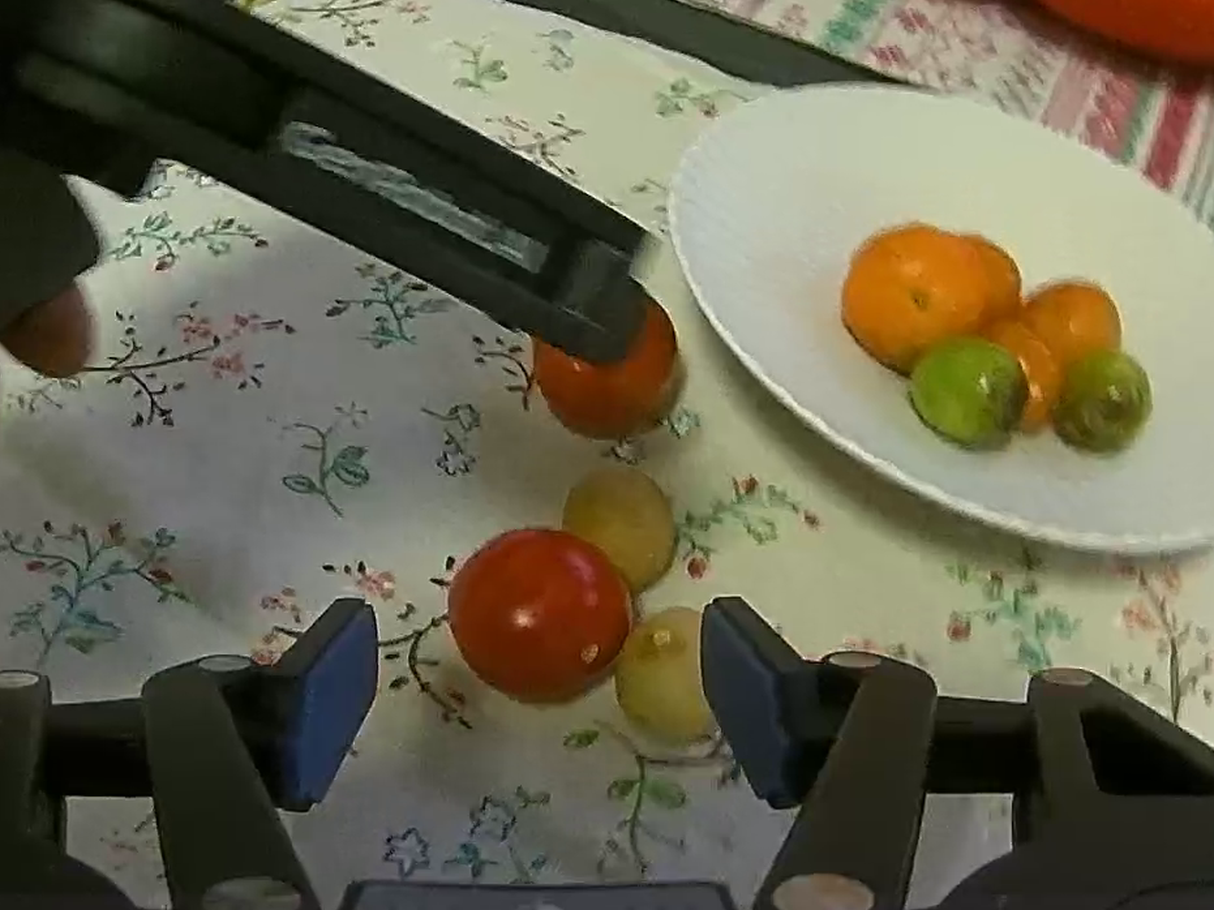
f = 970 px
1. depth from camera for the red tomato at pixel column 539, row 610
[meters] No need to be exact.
About 0.20 meters
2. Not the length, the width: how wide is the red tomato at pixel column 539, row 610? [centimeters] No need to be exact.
About 4 centimeters
